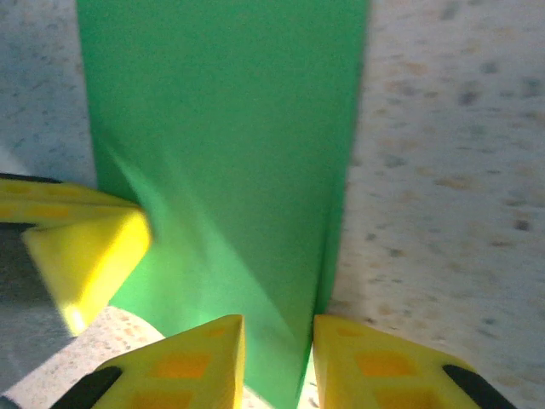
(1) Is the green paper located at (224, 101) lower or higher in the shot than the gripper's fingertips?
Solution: higher
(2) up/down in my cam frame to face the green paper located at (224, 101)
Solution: up
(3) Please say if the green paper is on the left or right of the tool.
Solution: left
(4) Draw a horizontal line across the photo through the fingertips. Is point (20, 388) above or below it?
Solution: below
